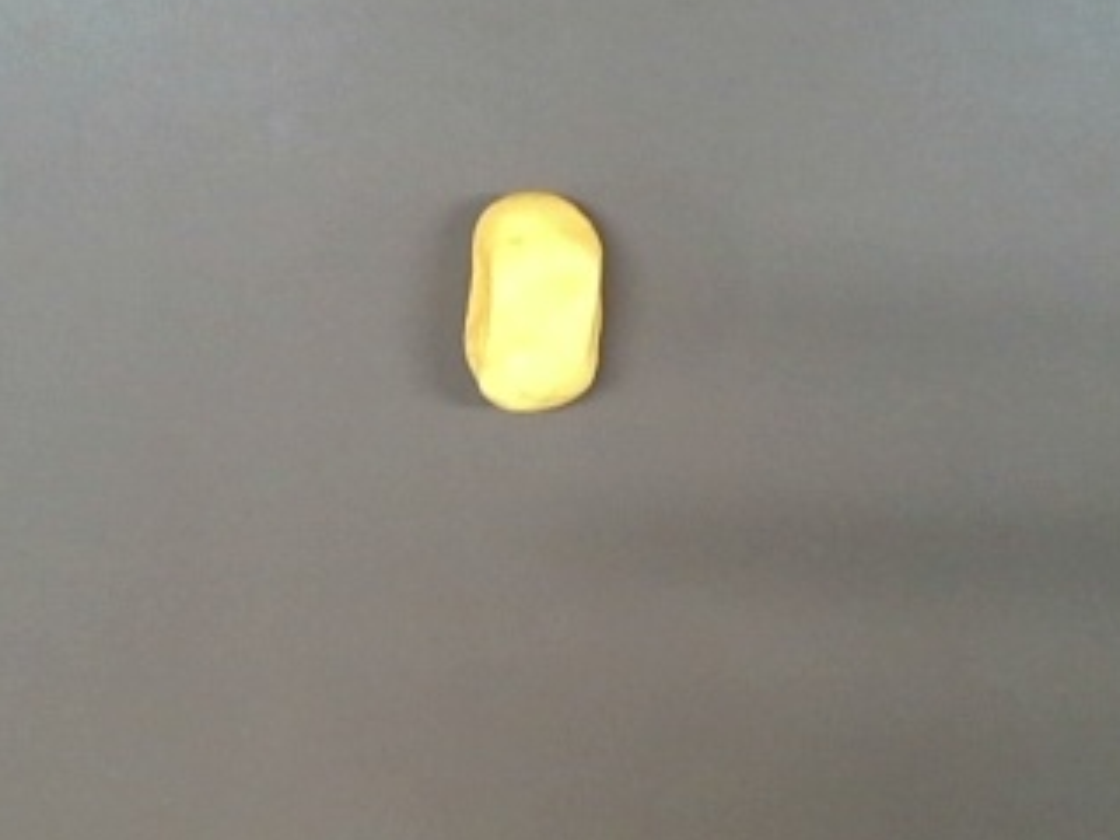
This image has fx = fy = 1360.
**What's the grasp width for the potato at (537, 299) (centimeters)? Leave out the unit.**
5.8

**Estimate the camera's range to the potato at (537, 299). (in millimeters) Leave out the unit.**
561

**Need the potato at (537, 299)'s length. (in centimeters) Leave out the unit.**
9.1

